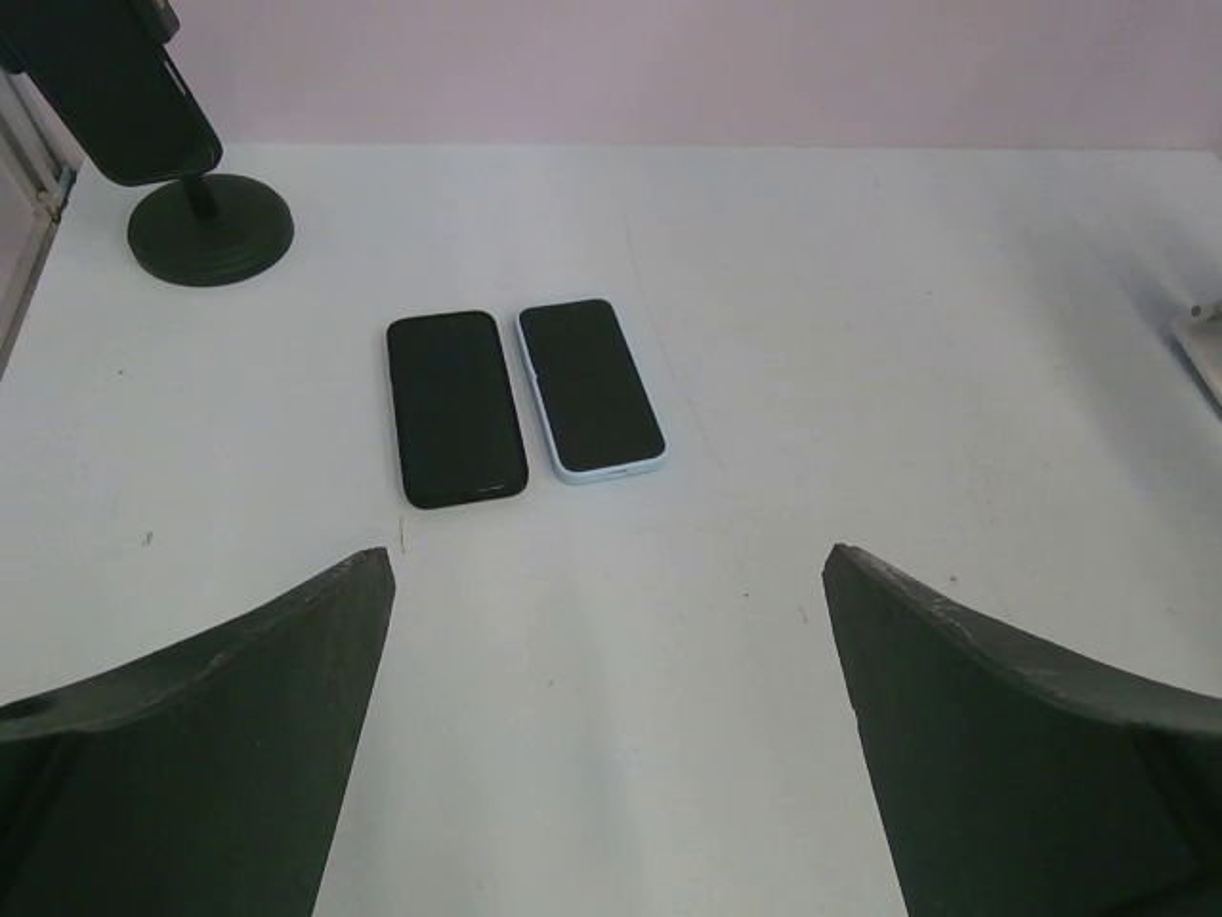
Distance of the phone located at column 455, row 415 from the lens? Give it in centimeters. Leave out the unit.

47.5

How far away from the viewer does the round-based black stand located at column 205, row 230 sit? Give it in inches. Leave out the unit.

20.9

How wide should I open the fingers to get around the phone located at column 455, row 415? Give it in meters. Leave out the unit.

0.073

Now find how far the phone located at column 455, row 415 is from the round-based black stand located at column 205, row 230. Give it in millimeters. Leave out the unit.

244

